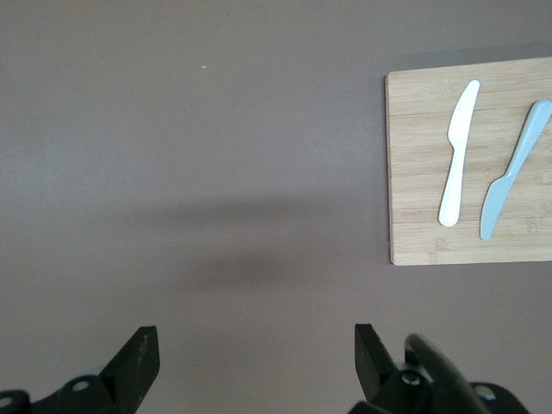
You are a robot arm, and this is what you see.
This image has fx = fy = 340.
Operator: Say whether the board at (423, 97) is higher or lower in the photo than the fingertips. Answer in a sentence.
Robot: In the photo, the board at (423, 97) appears higher than the fingertips.
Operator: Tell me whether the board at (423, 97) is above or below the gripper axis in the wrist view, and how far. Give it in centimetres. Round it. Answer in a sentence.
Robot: Aligning the fingers with the board, as seen in the wrist camera, takes a vertical move of 16 cm up.
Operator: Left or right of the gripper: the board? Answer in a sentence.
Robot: To grasp the board, the jaws have to slide right.
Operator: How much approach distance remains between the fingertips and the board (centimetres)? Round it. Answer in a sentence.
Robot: The fingertips would draw level with the board after a forward move of 25 cm.
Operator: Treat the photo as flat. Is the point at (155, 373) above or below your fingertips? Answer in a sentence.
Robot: The point at (155, 373) appears below the fingertips in the photo.
